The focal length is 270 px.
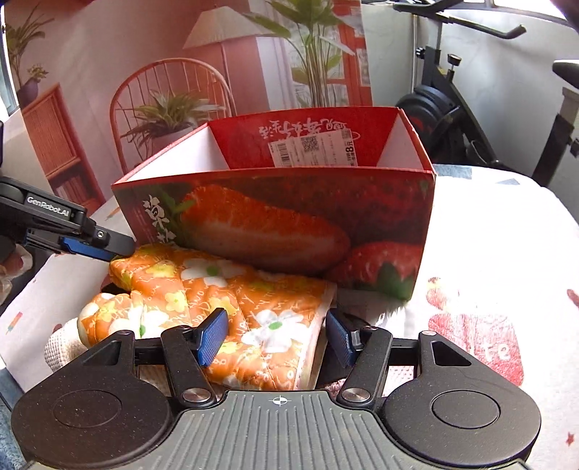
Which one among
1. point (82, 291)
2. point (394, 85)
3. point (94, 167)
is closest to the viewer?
point (82, 291)

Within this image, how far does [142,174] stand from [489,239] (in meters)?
0.45

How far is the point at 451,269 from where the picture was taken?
0.811ft

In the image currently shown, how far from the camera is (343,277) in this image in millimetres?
231

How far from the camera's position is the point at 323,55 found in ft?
2.36

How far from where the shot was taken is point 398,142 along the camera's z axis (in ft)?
0.89

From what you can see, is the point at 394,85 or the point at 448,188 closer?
the point at 448,188

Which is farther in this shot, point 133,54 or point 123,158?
point 123,158

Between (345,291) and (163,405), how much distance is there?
207 mm

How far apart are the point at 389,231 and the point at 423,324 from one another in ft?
0.31

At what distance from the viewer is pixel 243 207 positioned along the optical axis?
215 millimetres

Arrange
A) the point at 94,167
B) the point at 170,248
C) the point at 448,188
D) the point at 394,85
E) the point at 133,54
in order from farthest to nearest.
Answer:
the point at 394,85 → the point at 94,167 → the point at 133,54 → the point at 448,188 → the point at 170,248

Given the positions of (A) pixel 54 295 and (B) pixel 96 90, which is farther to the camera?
(B) pixel 96 90

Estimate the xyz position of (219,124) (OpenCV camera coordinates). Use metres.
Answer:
(-0.095, -0.212, 0.408)

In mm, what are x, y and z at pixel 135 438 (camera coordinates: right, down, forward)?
(-28, 37, 39)

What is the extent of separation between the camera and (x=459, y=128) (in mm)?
751

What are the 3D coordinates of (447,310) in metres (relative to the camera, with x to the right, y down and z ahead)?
(0.160, 0.054, 0.212)

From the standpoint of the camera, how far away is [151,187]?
0.765 feet

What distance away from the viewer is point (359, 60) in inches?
29.39

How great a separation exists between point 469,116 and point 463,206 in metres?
0.67

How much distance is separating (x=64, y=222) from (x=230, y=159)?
1.098 ft

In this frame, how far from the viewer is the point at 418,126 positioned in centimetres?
95.2

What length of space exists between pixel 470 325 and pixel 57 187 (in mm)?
1174
